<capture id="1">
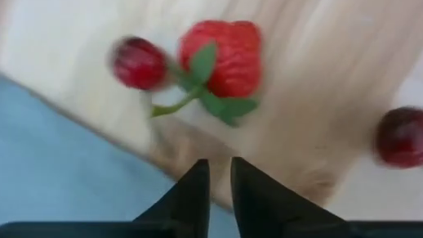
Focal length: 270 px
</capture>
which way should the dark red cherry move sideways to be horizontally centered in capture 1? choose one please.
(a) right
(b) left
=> a
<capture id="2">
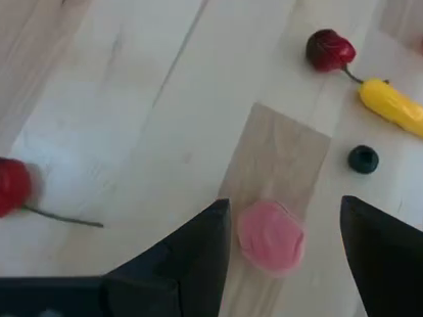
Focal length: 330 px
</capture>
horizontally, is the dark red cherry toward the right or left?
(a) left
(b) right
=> b
